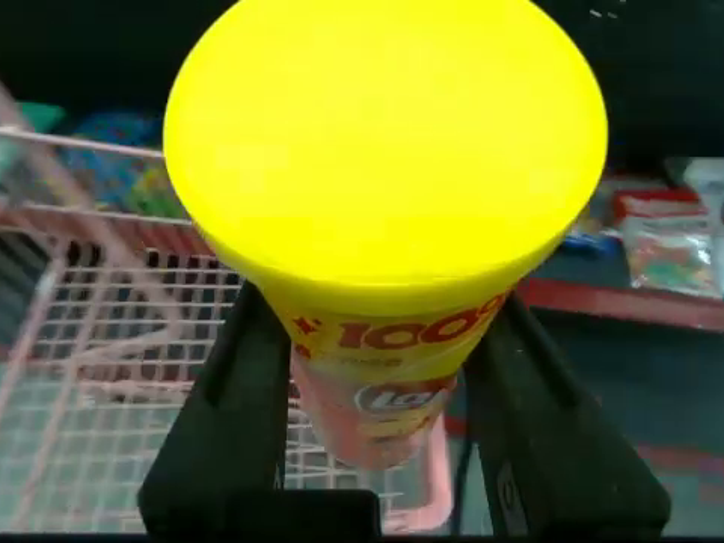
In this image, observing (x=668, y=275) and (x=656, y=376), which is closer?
(x=668, y=275)

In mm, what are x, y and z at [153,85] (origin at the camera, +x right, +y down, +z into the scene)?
(-352, -314, 812)

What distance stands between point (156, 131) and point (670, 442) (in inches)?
45.67

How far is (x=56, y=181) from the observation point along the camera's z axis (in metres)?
0.47

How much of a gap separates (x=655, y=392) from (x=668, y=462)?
142 mm

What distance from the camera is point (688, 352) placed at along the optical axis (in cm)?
114.7

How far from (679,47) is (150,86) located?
2.698ft

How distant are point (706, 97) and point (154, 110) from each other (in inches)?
35.71

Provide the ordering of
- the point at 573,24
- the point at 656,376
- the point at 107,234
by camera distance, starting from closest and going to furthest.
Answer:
the point at 107,234 < the point at 573,24 < the point at 656,376

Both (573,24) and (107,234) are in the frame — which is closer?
(107,234)

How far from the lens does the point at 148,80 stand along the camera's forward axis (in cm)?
80.5

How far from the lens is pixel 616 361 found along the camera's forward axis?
111.0 centimetres

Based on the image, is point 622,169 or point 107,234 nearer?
point 107,234

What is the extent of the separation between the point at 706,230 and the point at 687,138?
0.667 feet

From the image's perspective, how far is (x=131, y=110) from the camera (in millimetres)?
848

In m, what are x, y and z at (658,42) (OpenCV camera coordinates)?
(0.428, -0.330, 0.732)

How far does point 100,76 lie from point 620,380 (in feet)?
3.89

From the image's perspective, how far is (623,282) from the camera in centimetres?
71.0

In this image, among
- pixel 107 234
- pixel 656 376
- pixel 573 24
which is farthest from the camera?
pixel 656 376

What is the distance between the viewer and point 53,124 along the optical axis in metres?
0.81

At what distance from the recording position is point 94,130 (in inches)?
32.11

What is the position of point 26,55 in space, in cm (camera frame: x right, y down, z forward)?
(-54.5, -35.2, 76.9)

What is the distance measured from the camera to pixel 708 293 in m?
0.70
